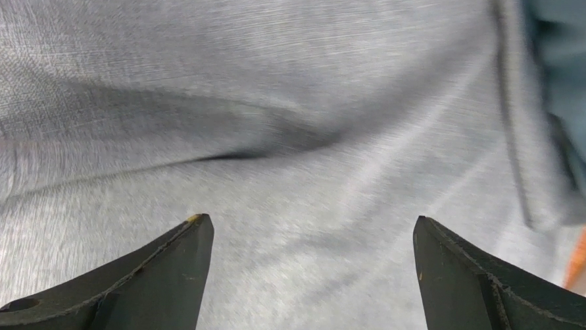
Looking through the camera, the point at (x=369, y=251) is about 0.286 metres away.
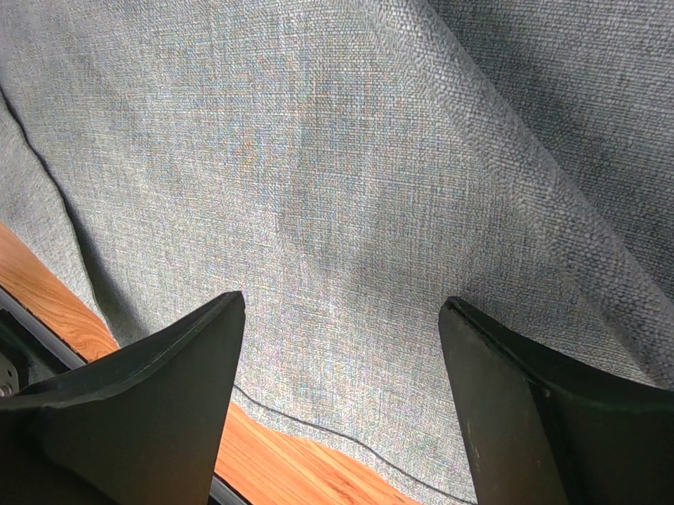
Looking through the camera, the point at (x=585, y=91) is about 0.113 metres away.
